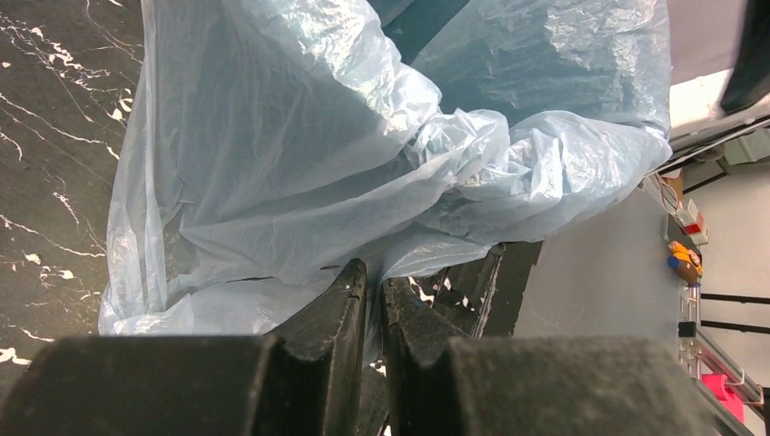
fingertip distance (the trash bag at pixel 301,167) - 5cm
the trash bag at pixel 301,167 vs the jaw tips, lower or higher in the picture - higher
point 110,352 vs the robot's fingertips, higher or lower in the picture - lower
